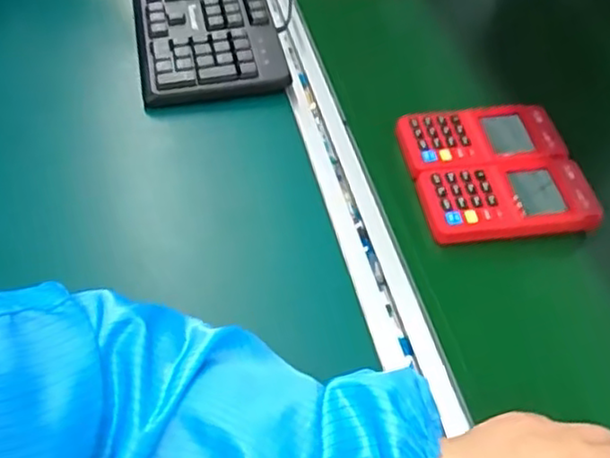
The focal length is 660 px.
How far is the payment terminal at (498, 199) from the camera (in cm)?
53.4
